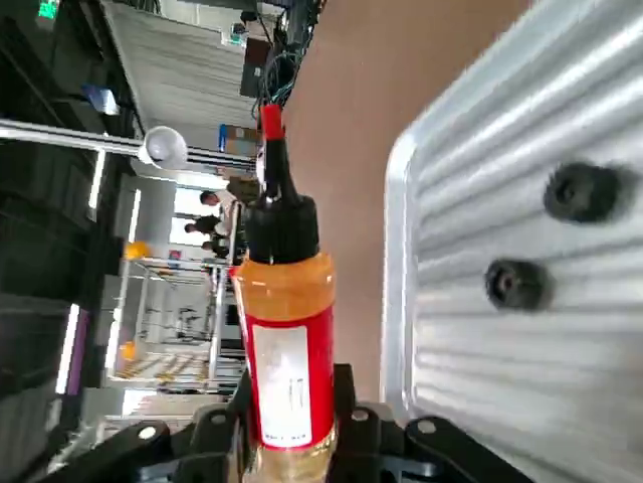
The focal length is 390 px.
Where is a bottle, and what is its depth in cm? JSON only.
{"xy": [284, 279], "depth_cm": 10.7}
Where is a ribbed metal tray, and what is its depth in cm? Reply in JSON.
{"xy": [544, 384], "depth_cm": 14.6}
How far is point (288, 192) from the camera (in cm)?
10.7
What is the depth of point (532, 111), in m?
0.17
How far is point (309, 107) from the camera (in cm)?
67.5
